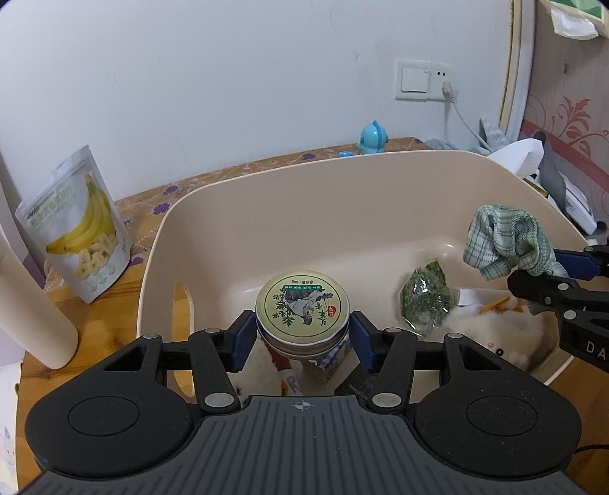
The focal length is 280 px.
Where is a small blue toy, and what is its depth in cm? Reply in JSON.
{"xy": [373, 139], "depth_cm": 43.5}
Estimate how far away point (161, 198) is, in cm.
42.8
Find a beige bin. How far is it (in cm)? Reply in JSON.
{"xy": [362, 221], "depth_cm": 26.2}
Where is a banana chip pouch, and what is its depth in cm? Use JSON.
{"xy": [72, 221], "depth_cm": 23.7}
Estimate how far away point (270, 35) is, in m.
0.356
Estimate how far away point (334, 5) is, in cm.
34.4
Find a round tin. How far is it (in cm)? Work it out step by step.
Pixel: (303, 306)
Edges: (257, 320), (349, 309)
Apparent size = √((349 − 257)² + (320 − 309)²) = 93 px
Actual size ≈ 4.7 cm
Distance = focal length × actual size ÷ apparent size = 280 × 4.7 ÷ 93 = 14.2 cm
